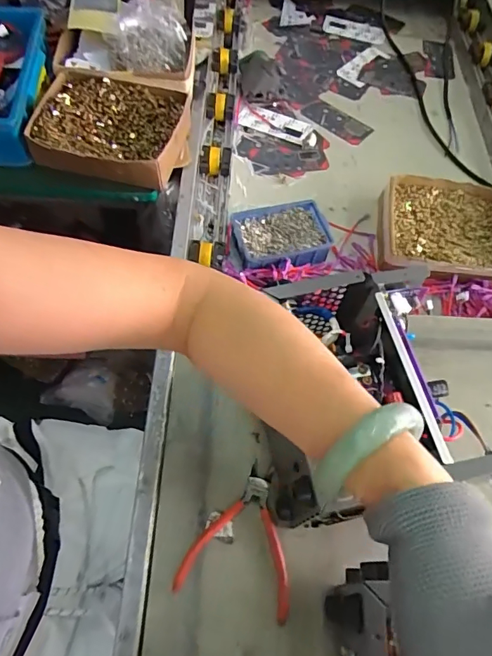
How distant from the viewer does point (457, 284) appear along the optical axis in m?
0.747

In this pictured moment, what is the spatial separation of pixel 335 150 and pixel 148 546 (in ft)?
2.562

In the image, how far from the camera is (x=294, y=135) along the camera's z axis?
3.041ft

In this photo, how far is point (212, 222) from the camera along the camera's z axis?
0.757 meters

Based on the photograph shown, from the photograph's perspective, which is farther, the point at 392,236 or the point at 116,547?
the point at 392,236

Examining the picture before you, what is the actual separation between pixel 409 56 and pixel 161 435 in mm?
1071

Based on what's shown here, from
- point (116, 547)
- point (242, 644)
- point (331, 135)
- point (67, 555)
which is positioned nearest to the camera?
point (242, 644)

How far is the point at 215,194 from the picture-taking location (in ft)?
2.606

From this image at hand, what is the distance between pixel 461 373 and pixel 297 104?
0.673 m

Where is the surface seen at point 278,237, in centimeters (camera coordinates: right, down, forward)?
(5.2, -14.5, 75.4)

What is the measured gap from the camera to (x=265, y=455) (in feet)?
1.738

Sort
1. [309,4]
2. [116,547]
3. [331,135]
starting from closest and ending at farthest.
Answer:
[116,547], [331,135], [309,4]

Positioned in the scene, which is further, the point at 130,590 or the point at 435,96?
the point at 435,96

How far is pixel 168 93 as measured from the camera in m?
0.759

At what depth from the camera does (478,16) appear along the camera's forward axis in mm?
1081

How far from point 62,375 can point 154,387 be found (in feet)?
2.849

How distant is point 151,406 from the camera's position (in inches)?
21.57

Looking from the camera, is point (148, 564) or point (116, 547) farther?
point (116, 547)

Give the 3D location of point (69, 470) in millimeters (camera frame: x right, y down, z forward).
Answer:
(-216, 174, 574)

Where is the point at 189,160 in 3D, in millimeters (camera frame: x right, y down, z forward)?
(-91, -272, 763)

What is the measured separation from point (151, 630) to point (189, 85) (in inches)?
30.54

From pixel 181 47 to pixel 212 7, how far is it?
0.270m

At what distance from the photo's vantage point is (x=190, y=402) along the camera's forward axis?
1.829 feet
